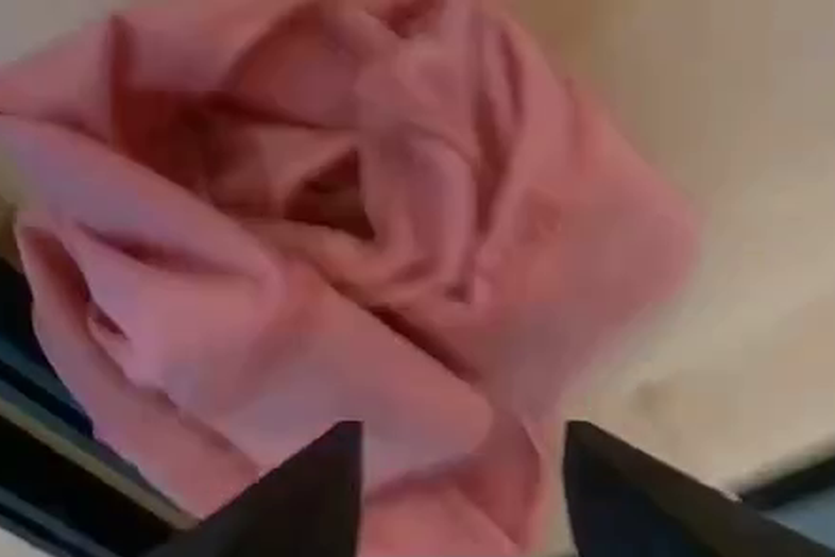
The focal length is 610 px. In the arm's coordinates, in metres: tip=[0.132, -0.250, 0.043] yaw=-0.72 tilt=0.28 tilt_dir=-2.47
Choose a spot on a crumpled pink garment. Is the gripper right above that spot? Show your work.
Crumpled pink garment: at (354, 265)
Spot straight below the gripper: (468, 389)
Offset right in the image ≈ -0.023 m
Offset up in the image ≈ 0.023 m
Image right, in the arm's axes = (cos(yaw), sin(yaw)) = (cos(-0.72), sin(-0.72)) = (0.752, -0.659)
Image up, in the arm's axes = (-sin(yaw), cos(yaw)) = (0.659, 0.752)
Move = offset right × image right + offset up × image up = -0.023 × (0.752, -0.659) + 0.023 × (0.659, 0.752) = (-0.002, 0.032) m
Target = tip + move = (0.132, -0.250) + (-0.002, 0.032) = (0.130, -0.218) m
Length of the move = √((-0.002)² + 0.032²) = 0.032 m
Lined up (within 0.02 m)? 0.032 ≥ 0.02, so no
